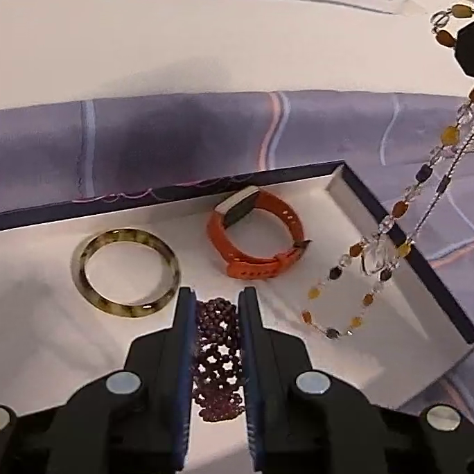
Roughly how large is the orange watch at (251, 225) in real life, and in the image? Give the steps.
True size ≈ 6.2 cm
Endpoints: (234, 194), (278, 274)
Size in pixels = √((278 - 234)² + (274 - 194)²) = 91 px
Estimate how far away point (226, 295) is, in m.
0.26
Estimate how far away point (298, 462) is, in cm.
6.6
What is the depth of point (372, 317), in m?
0.27
